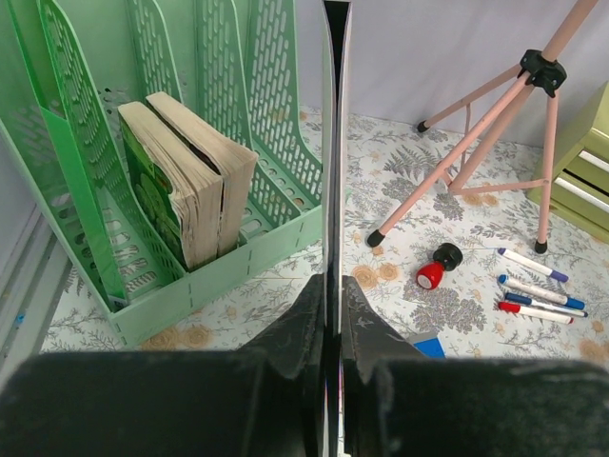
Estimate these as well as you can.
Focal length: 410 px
<question>What depth does the camera see pixel (x=311, y=248) at?</question>
<answer>60.1 centimetres</answer>
<question>How far off is pixel (x=92, y=147) from whoever took this picture?</question>
<answer>47.0 centimetres</answer>
<question>Straight-line distance, pixel (x=311, y=248) to pixel (x=553, y=65)?</question>
<answer>39.5 centimetres</answer>
<question>I need to know which of pixel (x=442, y=195) and pixel (x=553, y=65) is farther from the camera.</question>
<answer>pixel (x=442, y=195)</answer>
<question>What's the distance from my viewpoint to pixel (x=229, y=127)?</question>
<answer>57.6 centimetres</answer>
